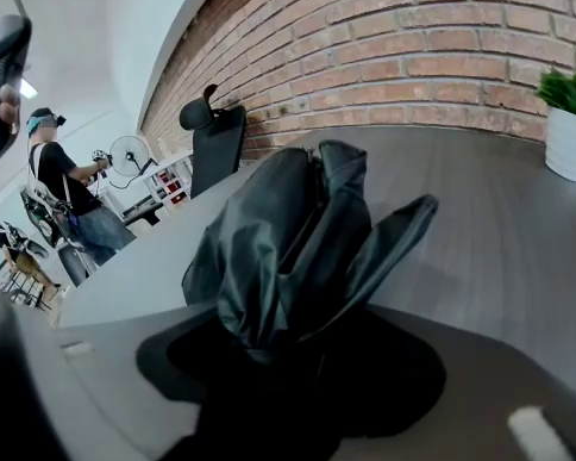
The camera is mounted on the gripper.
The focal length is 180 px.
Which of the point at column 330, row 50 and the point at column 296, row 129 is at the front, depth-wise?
The point at column 330, row 50
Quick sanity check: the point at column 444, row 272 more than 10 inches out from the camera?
No
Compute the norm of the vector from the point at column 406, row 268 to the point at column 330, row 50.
22.2 inches
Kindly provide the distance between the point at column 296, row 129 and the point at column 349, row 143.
12.4 inches
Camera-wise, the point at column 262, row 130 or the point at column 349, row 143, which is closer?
The point at column 349, row 143
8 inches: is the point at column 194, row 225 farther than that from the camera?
Yes
